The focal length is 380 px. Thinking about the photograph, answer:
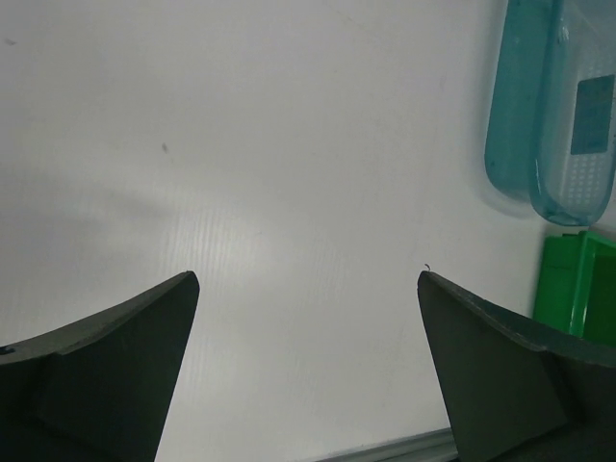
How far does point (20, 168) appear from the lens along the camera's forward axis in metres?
0.244

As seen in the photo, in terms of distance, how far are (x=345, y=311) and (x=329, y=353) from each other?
0.047 m

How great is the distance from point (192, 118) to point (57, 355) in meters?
0.259

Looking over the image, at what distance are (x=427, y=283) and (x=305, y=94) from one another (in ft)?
0.876

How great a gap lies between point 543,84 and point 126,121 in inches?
18.28

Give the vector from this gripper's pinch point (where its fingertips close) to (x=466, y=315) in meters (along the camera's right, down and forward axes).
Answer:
(0.049, 0.003, -0.049)

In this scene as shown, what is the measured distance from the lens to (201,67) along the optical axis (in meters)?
0.297

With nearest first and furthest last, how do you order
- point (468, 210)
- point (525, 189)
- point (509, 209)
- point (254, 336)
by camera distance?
point (254, 336) < point (525, 189) < point (468, 210) < point (509, 209)

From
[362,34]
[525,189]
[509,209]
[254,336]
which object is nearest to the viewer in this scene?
[254,336]

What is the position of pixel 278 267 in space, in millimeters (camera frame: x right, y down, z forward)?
(-16, 23, 351)

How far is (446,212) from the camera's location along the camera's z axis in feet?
1.551

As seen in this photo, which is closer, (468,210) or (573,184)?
(468,210)

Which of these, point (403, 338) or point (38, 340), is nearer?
point (38, 340)

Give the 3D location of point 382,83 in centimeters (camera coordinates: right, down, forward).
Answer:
(9.5, -17.4, 39.8)

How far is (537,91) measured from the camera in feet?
1.428

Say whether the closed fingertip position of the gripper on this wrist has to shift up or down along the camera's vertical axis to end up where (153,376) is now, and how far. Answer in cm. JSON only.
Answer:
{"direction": "down", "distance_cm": 2.2}

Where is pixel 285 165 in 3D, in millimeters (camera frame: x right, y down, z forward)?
(-10, -72, 345)

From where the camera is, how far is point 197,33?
0.293 metres

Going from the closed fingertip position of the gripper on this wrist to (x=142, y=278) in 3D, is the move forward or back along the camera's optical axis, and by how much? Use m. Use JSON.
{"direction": "forward", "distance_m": 0.140}

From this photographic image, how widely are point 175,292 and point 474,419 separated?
9.7 cm

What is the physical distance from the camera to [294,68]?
34.0cm

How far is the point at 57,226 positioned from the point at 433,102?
413 millimetres

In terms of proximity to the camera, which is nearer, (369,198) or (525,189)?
(369,198)

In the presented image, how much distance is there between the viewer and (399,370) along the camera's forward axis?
1.486 feet

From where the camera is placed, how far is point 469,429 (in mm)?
100

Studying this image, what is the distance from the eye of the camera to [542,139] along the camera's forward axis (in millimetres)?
424

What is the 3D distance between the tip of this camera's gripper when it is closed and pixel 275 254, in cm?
19.9
